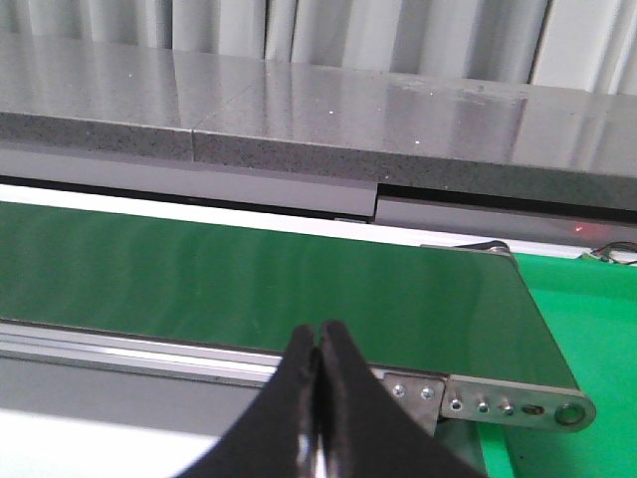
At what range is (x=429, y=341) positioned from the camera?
0.30m

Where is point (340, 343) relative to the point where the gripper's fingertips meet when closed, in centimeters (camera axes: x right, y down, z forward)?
(0.3, -0.8, -1.6)

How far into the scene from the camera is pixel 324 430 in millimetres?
96

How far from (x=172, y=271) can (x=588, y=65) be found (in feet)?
3.29

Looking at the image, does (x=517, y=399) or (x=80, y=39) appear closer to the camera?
(x=517, y=399)

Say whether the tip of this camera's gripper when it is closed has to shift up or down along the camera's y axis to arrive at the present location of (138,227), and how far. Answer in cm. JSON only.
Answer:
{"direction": "up", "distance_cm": 3.3}

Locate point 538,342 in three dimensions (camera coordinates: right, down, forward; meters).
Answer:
(0.136, 0.071, 0.308)

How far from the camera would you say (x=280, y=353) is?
286 millimetres

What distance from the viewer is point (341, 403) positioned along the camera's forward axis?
0.08 m

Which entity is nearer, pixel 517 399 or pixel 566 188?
pixel 517 399

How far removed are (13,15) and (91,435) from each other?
1159 millimetres

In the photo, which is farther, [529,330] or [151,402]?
[151,402]

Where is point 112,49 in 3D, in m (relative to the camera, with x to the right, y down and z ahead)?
(-0.435, -0.372, 1.020)

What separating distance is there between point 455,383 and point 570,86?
963 millimetres

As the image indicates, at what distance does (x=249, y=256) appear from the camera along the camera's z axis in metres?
0.38

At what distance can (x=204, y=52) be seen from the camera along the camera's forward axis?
1085 mm

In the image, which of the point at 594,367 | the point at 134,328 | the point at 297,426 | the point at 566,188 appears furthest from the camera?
the point at 566,188

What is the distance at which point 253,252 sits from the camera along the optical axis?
39.0cm

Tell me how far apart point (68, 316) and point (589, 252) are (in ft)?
1.79

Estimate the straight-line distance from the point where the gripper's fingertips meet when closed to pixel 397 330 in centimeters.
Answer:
20.2

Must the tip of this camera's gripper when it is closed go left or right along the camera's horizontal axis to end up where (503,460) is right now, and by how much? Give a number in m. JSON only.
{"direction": "right", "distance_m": 0.100}

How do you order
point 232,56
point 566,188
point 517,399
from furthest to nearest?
point 232,56 > point 566,188 > point 517,399

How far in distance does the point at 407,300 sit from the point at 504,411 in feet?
0.31

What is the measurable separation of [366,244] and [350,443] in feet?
1.13

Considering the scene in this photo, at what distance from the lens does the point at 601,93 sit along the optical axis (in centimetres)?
102.7

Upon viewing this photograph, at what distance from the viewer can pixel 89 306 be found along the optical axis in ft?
1.03

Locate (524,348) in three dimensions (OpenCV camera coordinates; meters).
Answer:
(0.124, 0.073, 0.302)
